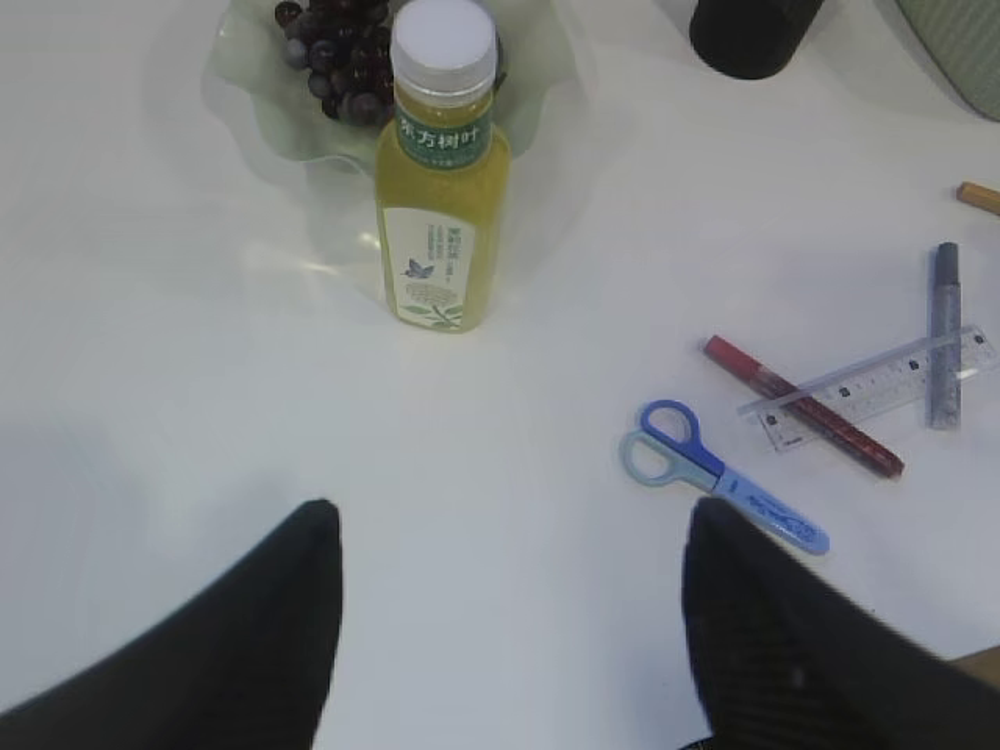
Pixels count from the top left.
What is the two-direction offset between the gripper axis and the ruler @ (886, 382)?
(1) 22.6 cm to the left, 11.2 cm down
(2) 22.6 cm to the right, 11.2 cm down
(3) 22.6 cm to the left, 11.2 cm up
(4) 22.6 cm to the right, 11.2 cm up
(2) 22.6 cm to the right, 11.2 cm down
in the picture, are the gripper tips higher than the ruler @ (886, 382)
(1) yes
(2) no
(2) no
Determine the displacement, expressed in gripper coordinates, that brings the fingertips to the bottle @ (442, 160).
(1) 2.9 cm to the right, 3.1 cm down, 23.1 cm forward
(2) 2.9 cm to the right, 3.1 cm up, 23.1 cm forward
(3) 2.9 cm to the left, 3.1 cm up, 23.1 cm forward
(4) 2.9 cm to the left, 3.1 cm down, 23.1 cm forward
(3) 2.9 cm to the left, 3.1 cm up, 23.1 cm forward
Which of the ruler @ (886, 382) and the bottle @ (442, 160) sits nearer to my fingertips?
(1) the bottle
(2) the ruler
(1) the bottle
